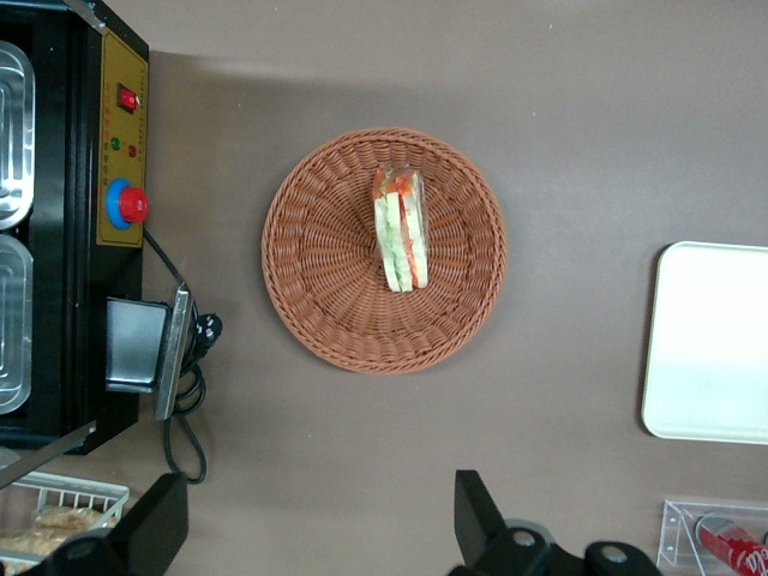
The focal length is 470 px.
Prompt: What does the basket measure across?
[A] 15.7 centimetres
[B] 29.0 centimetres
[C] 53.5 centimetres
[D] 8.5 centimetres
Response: [B] 29.0 centimetres

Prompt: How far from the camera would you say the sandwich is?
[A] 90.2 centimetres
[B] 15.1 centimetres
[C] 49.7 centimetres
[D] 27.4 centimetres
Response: [C] 49.7 centimetres

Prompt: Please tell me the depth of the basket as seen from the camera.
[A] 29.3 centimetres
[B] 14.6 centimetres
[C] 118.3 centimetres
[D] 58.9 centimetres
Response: [D] 58.9 centimetres

